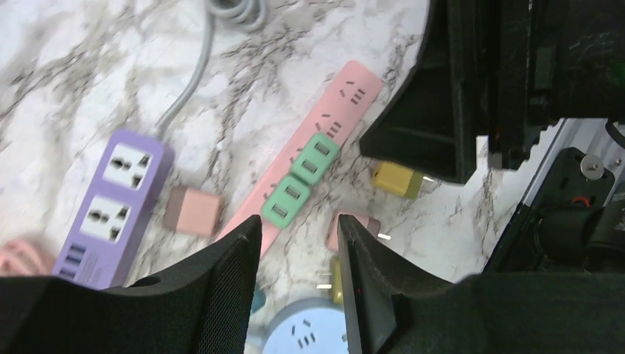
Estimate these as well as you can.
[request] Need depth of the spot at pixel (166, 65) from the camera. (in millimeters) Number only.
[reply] 323
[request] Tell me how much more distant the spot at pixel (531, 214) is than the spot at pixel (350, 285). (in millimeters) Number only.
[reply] 250
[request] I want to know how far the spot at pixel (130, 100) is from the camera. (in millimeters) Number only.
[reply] 316
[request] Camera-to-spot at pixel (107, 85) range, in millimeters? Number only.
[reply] 314
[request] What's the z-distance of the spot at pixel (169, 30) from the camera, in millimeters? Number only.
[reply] 326
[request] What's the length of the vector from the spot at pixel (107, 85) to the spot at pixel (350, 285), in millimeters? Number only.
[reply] 329
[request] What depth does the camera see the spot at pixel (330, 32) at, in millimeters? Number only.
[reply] 347
